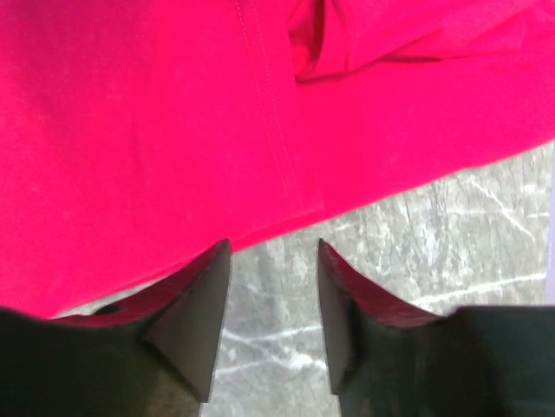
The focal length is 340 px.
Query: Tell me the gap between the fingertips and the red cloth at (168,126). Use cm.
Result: 8
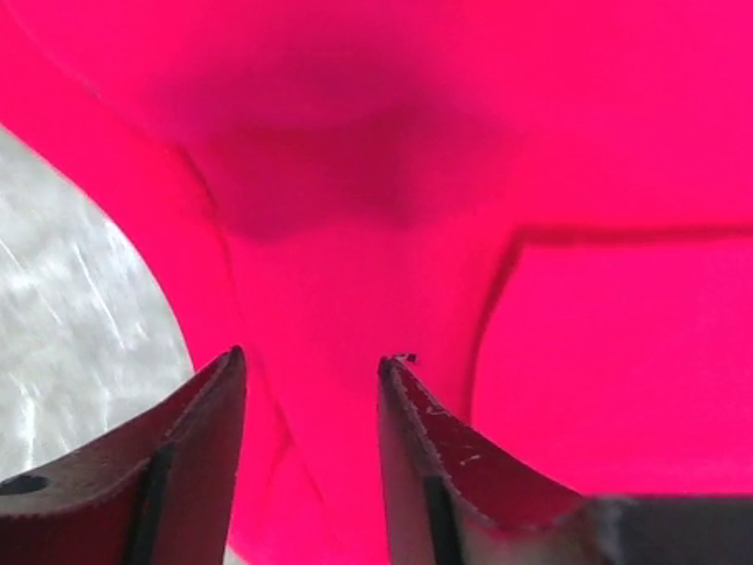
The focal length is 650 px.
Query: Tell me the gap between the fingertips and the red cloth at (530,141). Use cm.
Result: 10
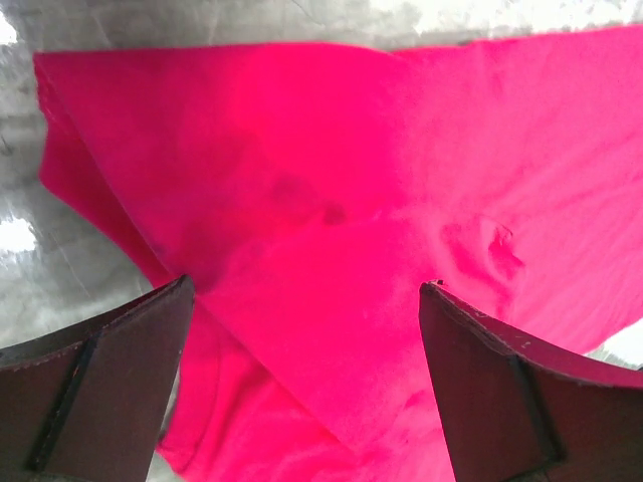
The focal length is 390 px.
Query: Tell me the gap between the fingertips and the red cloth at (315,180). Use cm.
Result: 5
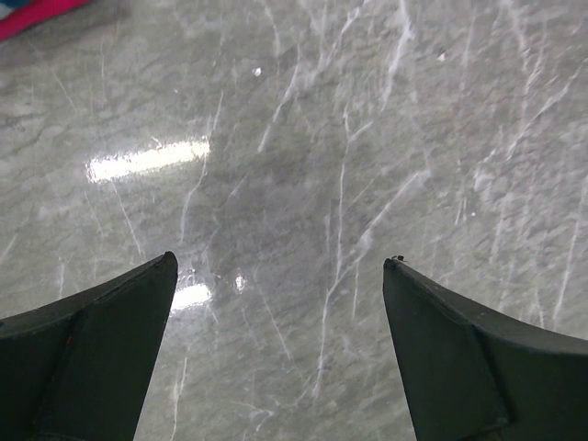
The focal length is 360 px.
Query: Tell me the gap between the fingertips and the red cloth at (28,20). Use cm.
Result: 24
